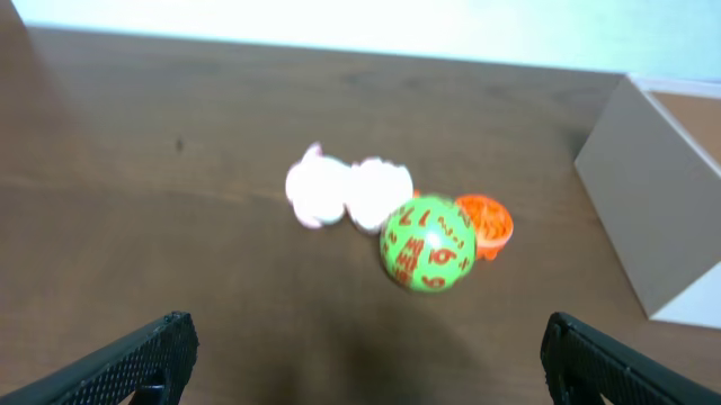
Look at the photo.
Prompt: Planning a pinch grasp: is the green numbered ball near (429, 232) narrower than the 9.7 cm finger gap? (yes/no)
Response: Yes

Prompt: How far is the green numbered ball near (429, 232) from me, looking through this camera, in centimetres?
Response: 22.6 cm

